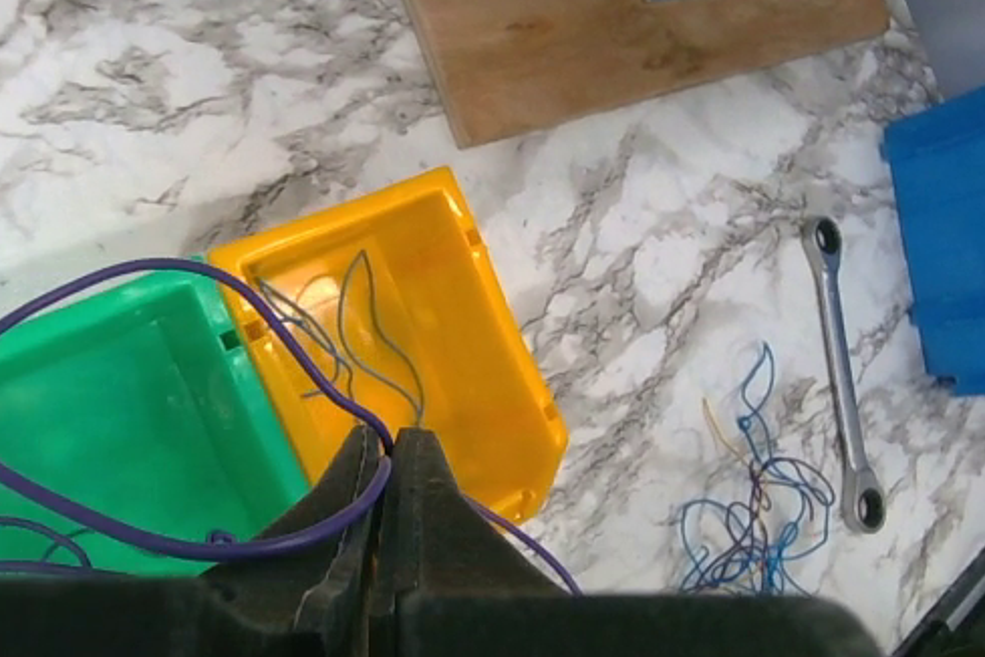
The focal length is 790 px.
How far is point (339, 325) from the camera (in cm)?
40.1
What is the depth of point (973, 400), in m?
0.657
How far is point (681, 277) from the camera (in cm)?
52.1
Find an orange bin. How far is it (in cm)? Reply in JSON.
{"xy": [387, 289], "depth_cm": 41.8}
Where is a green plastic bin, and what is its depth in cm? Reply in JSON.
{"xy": [123, 400], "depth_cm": 35.3}
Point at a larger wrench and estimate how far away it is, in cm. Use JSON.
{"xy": [820, 238], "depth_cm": 58.4}
